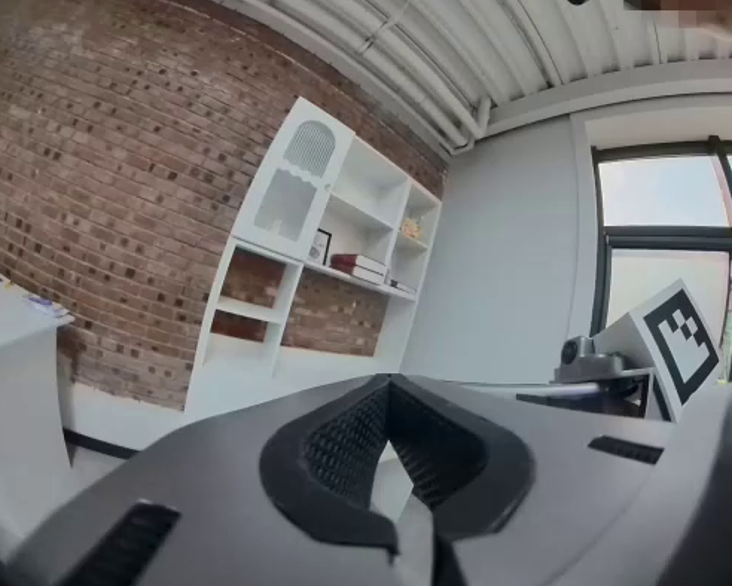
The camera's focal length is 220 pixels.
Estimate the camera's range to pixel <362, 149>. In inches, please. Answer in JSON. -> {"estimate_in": 38.2}
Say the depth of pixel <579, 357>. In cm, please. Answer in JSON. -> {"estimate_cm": 11.7}
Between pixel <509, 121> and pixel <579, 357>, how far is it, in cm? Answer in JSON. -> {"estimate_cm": 193.8}
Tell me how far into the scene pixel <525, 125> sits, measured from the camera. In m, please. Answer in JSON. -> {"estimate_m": 1.168}
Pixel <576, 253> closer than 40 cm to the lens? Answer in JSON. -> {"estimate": false}
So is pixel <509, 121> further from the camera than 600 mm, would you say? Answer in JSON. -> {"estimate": true}
